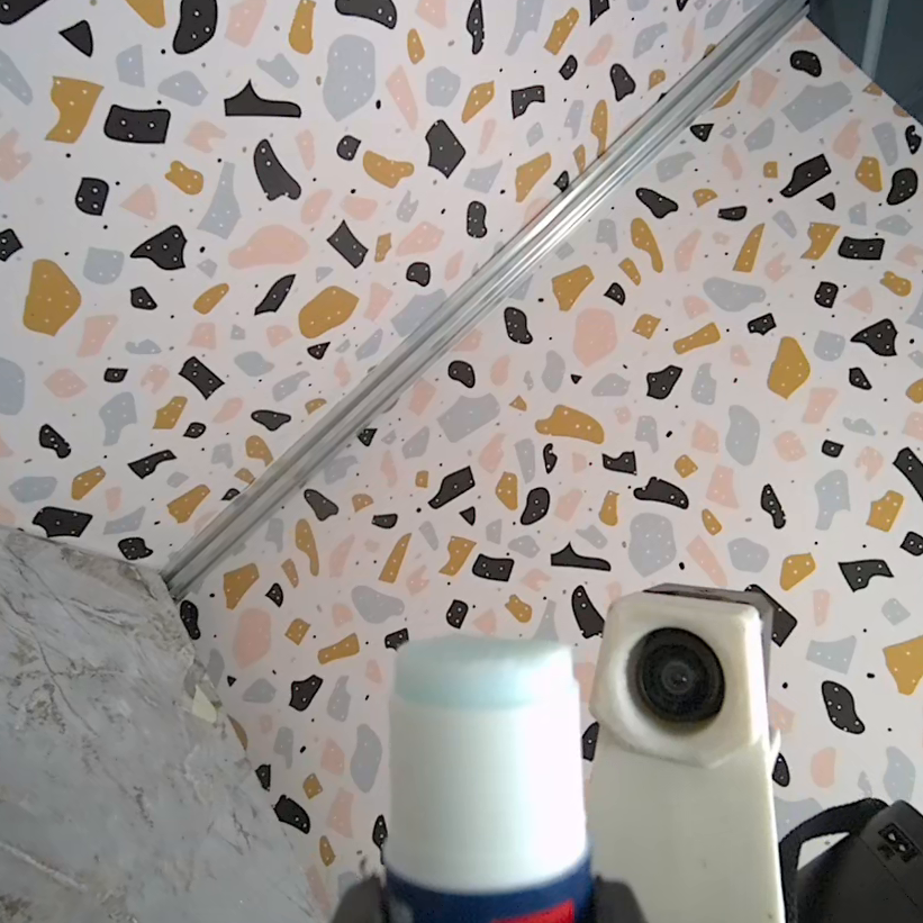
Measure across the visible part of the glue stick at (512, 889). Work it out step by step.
Real size: about 2.3 cm
Opposite edges: (387, 892), (591, 888)
Apparent size = sqrt((591 - 387)^2 + (892 - 888)^2) = 204 px
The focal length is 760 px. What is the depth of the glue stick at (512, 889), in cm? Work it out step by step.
Distance from the camera = focal length * real size / apparent size = 760 * 2.3 / 204 = 8.6 cm
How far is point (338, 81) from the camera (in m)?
0.600
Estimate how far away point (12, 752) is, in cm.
51.3
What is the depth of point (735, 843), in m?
0.165
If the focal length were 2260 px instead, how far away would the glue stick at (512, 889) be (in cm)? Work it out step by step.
Distance from the camera = focal length * real size / apparent size = 2260 * 2.3 / 204 = 25.5 cm
